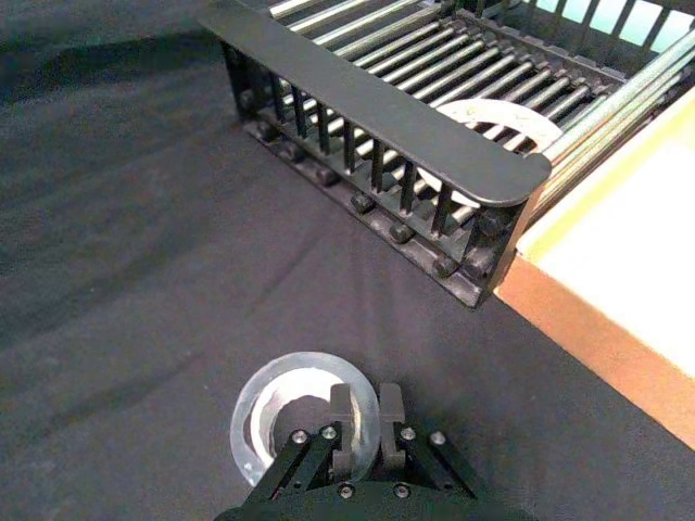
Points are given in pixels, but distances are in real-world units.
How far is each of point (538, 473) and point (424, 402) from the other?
5.3 centimetres

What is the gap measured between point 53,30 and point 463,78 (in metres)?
0.404

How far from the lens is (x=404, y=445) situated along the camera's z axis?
15.4cm

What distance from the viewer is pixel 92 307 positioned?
22.9 cm

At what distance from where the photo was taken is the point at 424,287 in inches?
9.07

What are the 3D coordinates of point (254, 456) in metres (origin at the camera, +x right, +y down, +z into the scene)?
(-0.039, 0.078, 0.174)

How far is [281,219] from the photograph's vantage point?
26.3 centimetres

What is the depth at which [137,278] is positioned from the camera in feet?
0.786

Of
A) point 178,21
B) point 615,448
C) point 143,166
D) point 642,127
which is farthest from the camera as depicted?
point 178,21

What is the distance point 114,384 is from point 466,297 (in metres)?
0.178

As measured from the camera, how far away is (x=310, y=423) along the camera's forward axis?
0.187 metres

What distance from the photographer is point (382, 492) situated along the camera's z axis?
0.117m

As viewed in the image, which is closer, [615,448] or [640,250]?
[615,448]

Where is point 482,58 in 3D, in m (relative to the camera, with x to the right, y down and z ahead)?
(0.107, -0.169, 0.344)

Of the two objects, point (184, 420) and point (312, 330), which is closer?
point (184, 420)

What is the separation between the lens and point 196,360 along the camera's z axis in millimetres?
209

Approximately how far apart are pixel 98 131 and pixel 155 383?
22.1 centimetres
